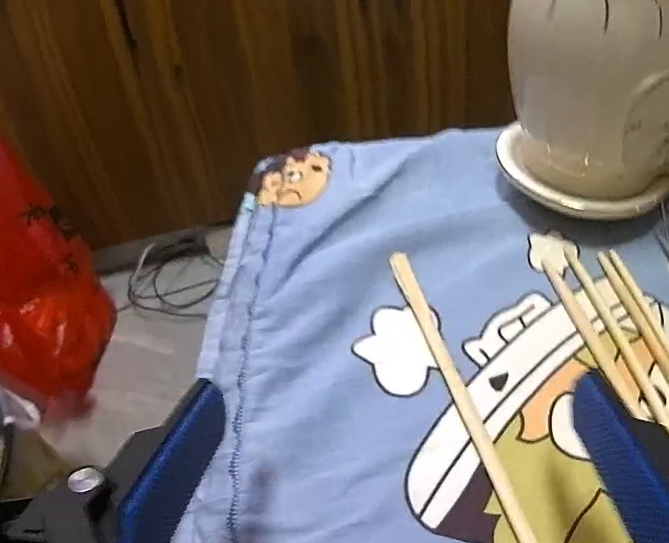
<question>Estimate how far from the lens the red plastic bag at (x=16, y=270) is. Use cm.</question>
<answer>It's 65 cm away.</answer>
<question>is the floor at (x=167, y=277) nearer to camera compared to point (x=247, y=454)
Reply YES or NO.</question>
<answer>NO</answer>
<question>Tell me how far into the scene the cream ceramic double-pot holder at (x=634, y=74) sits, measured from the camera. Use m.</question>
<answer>Roughly 0.15 m from the viewpoint.</answer>
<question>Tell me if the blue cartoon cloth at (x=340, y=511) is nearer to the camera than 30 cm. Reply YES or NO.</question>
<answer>YES</answer>
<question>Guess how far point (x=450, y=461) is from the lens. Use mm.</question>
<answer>Point (x=450, y=461) sits about 147 mm away.</answer>
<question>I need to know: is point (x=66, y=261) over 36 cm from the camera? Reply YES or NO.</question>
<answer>YES</answer>
